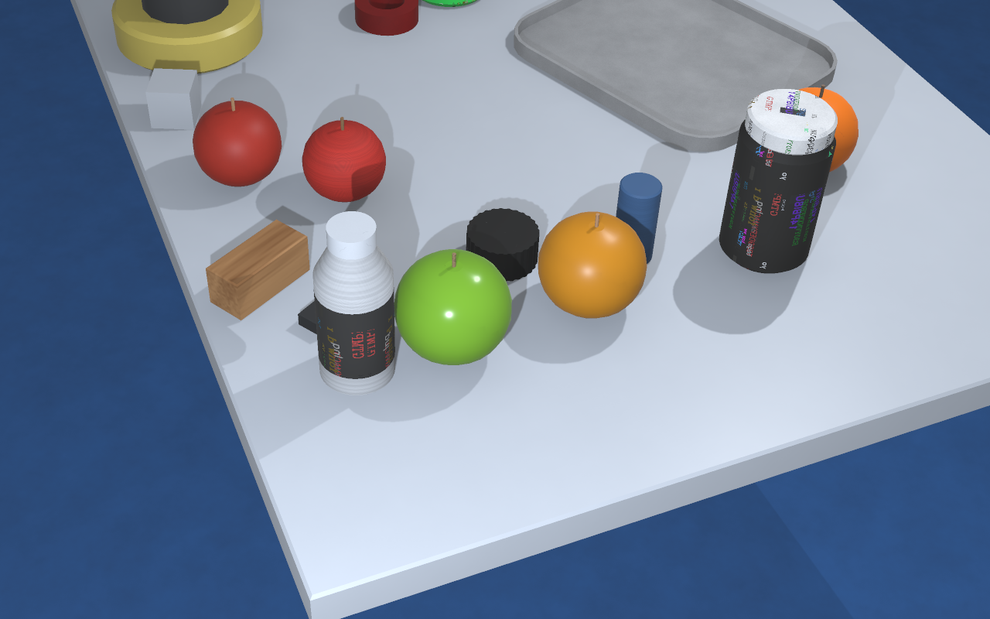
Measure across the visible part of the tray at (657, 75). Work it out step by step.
Actual size: about 23.7 cm
Opposite edges: (553, 75), (833, 75)
Apparent size = 833 - 553 = 280 px
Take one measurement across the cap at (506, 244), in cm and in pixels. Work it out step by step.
Actual size: about 5.0 cm
Opposite edges: (466, 241), (537, 247)
Apparent size = sqrt((537 - 466)^2 + (247 - 241)^2) = 71 px
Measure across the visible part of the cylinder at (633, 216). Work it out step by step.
Actual size: about 2.8 cm
Opposite edges: (617, 214), (656, 219)
Apparent size = sqrt((656 - 617)^2 + (219 - 214)^2) = 39 px
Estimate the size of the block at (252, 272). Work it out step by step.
Actual size: about 7.8 cm
Opposite edges: (212, 302), (304, 235)
Apparent size = sqrt((304 - 212)^2 + (302 - 235)^2) = 114 px
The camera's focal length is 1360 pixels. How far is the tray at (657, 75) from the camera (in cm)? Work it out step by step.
Depth = focal length * actual size / apparent size = 1360 * 23.7 / 280 = 115.1 cm
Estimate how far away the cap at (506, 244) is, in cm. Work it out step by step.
Depth = focal length * actual size / apparent size = 1360 * 5.0 / 71 = 95.8 cm
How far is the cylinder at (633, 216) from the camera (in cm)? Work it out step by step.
Depth = focal length * actual size / apparent size = 1360 * 2.8 / 39 = 97.6 cm
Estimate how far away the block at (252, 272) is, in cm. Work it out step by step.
Depth = focal length * actual size / apparent size = 1360 * 7.8 / 114 = 93.1 cm
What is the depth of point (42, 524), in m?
1.743
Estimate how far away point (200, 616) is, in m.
1.650
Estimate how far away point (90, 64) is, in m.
2.526
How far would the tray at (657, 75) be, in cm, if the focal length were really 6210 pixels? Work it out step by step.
Depth = focal length * actual size / apparent size = 6210 * 23.7 / 280 = 525.6 cm
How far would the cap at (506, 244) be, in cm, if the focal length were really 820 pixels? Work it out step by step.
Depth = focal length * actual size / apparent size = 820 * 5.0 / 71 = 57.7 cm
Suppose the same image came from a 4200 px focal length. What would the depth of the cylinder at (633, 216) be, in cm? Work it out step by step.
Depth = focal length * actual size / apparent size = 4200 * 2.8 / 39 = 301.5 cm
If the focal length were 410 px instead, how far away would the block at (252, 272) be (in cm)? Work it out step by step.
Depth = focal length * actual size / apparent size = 410 * 7.8 / 114 = 28.1 cm
